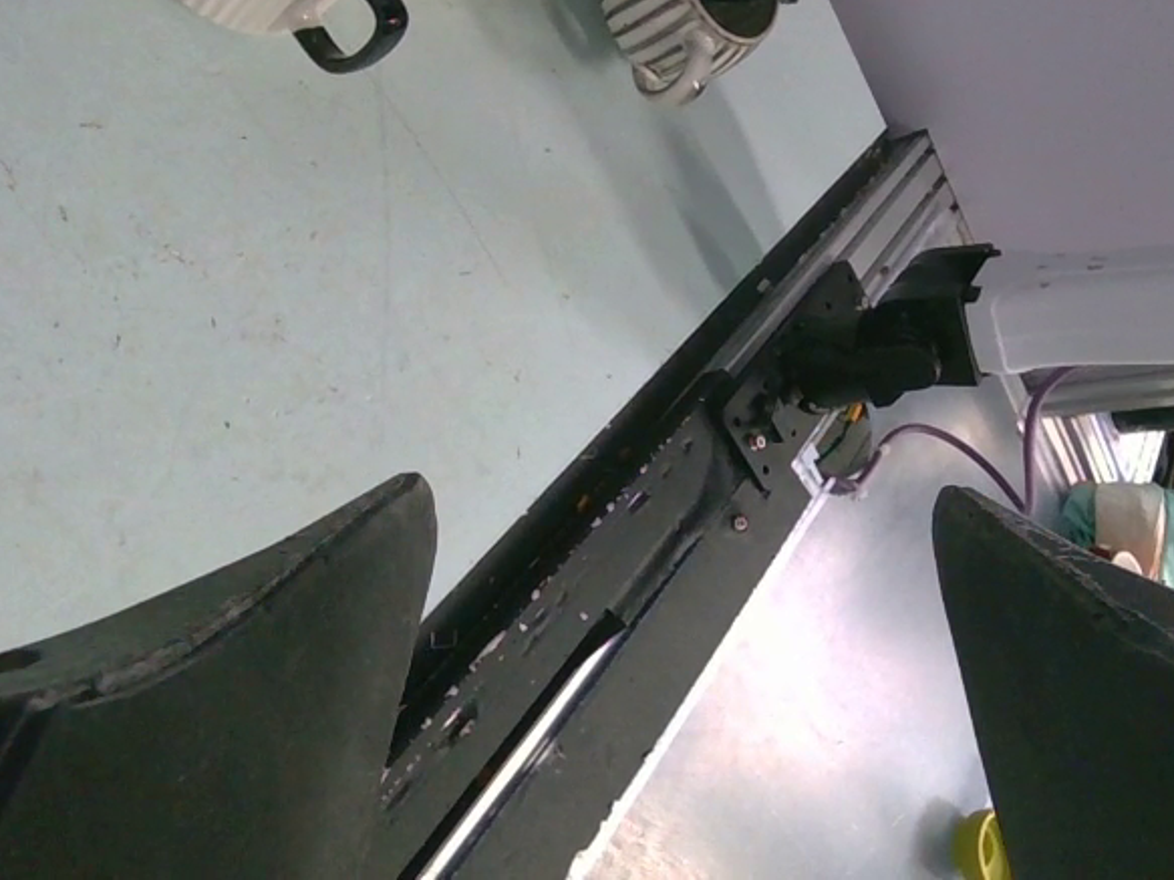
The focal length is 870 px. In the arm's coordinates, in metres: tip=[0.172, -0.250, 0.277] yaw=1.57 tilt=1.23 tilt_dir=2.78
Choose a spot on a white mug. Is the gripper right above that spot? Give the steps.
White mug: at (687, 35)
Spot straight below the gripper: (203, 543)
Gap right in the picture ≈ 0.195 m
Gap up in the picture ≈ 0.279 m
Picture right, in the arm's axes = (cos(yaw), sin(yaw)) = (cos(1.57), sin(1.57)) = (0.001, 1.000)
Picture up, in the arm's axes = (-sin(yaw), cos(yaw)) = (-1.000, 0.001)
Move = gap right × picture right + gap up × picture up = 0.195 × (0.001, 1.000) + 0.279 × (-1.000, 0.001) = (-0.279, 0.195) m
New position = tip + move = (0.172, -0.250) + (-0.279, 0.195) = (-0.107, -0.055) m
Length of the move = √((-0.279)² + 0.195²) = 0.340 m
Lined up (within 0.02 m)? 0.340 ≥ 0.02, so no
